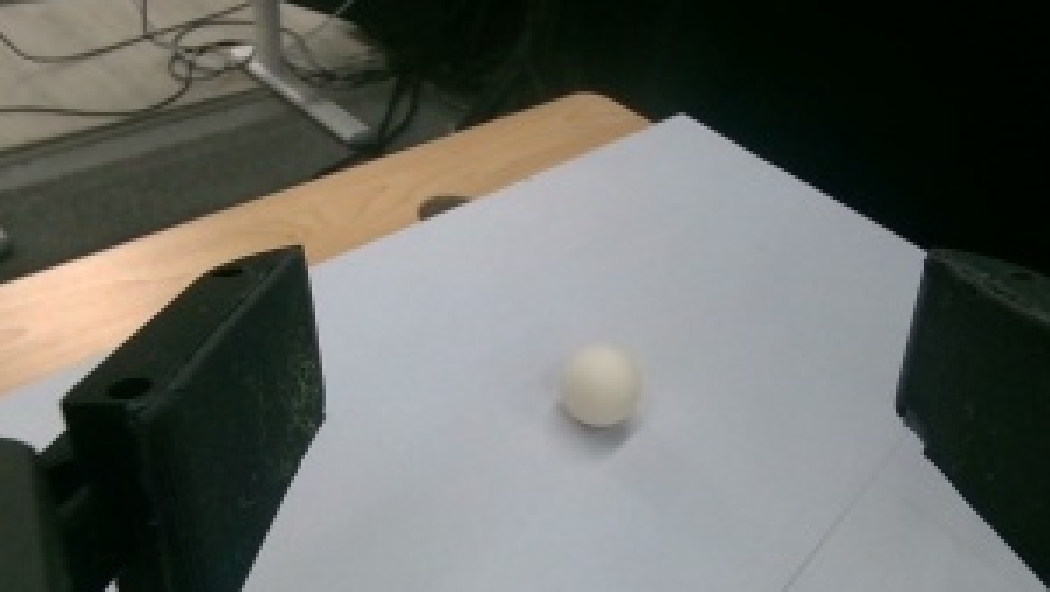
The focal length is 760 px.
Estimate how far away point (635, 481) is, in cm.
36.4
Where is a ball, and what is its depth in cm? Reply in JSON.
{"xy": [603, 387], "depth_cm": 36.0}
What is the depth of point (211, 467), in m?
0.08
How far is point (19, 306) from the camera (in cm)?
40.2
